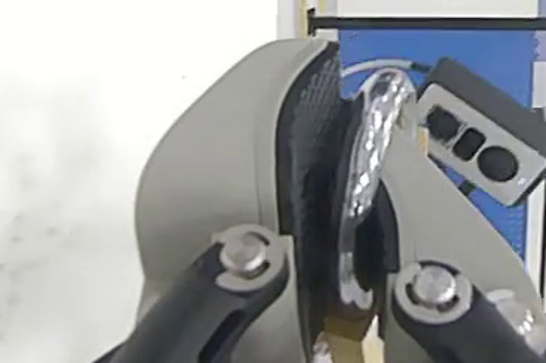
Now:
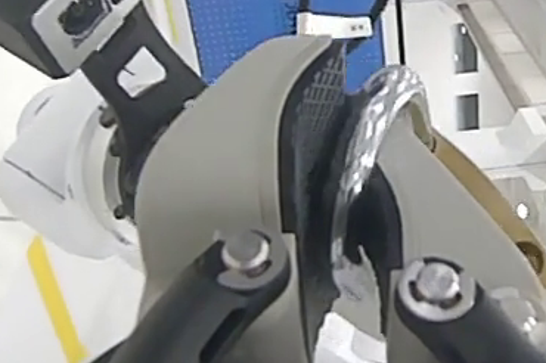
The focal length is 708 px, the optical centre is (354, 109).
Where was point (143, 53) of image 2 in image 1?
hidden
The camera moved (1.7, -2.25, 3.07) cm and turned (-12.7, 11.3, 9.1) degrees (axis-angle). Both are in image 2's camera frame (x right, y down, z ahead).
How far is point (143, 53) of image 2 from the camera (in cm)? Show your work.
Match in image 1: hidden, so can't triangulate
Depth ≈ 26.7 cm
